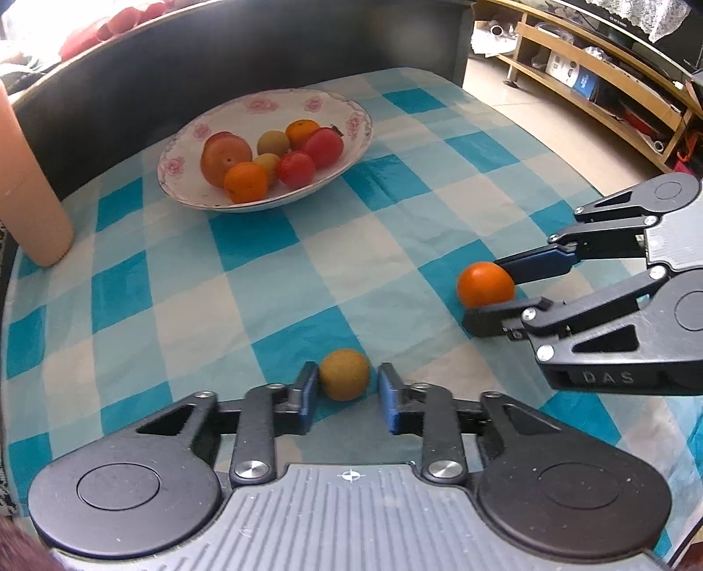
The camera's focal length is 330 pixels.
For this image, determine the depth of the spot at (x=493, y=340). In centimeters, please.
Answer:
That's 18.1 centimeters.
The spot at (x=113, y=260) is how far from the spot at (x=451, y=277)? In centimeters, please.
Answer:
Looks like 25.8 centimeters.
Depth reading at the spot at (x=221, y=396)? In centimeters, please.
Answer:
It's 16.4 centimeters away.
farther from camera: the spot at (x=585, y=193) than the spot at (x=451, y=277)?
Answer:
yes
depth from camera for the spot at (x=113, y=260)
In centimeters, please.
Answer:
Its depth is about 21.5 centimeters.
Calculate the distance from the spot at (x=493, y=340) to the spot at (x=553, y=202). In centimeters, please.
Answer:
~15.8 centimeters
